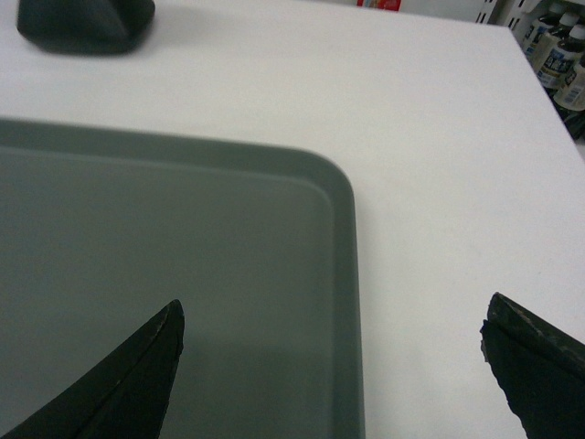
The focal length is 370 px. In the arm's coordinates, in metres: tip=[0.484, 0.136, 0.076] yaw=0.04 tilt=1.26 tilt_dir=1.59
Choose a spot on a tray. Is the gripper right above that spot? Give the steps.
Tray: pixel (122, 223)
Going straight down, the gripper lands at: (312, 385)
Gap right in the image ≈ -0.101 m
Gap up in the image ≈ 0.079 m
Image right, in the arm's axes = (cos(yaw), sin(yaw)) = (cos(0.04), sin(0.04)) = (0.999, 0.040)
Image up, in the arm's axes = (-sin(yaw), cos(yaw)) = (-0.040, 0.999)
Move = gap right × image right + gap up × image up = -0.101 × (0.999, 0.040) + 0.079 × (-0.040, 0.999) = (-0.104, 0.075) m
Goal = tip + move = (0.484, 0.136) + (-0.104, 0.075) = (0.380, 0.211) m
Distance to move = √((-0.104)² + 0.075²) = 0.128 m
Lined up (within 0.02 m)? 0.128 ≥ 0.02, so no
